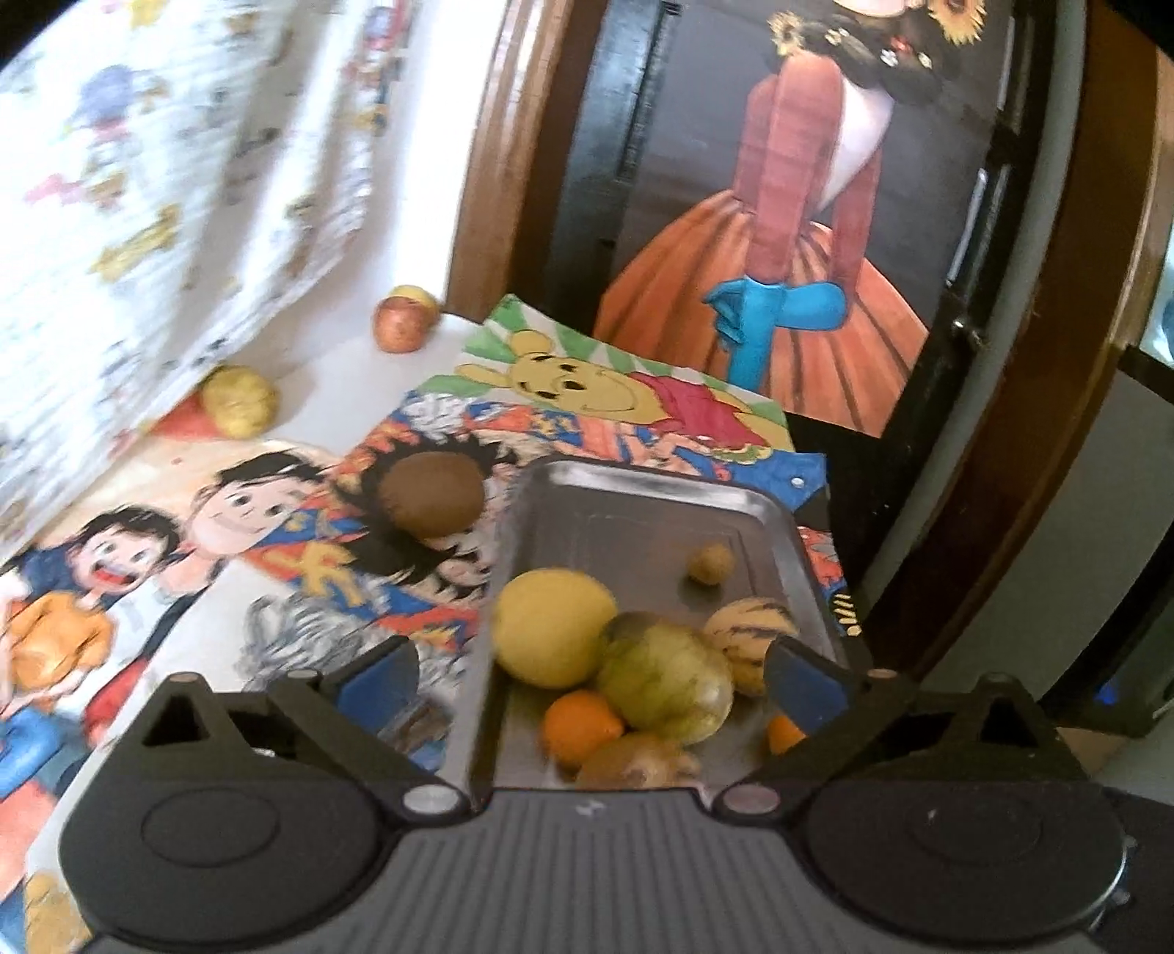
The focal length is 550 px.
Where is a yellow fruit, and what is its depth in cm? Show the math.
Pixel: (548, 617)
Opposite edges: (529, 683), (569, 569)
Size in the image = sqrt((569 - 529)^2 + (683 - 569)^2) = 121 px
Real size ≈ 5.4 cm
Depth = focal length * real size / size in the image = 550 * 5.4 / 121 = 24.5 cm
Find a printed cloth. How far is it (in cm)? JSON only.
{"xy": [185, 180], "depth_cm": 21.1}
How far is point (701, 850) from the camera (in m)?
0.05
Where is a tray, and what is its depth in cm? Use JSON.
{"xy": [625, 525], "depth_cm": 37.7}
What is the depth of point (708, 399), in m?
0.62
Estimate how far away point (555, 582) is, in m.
0.24
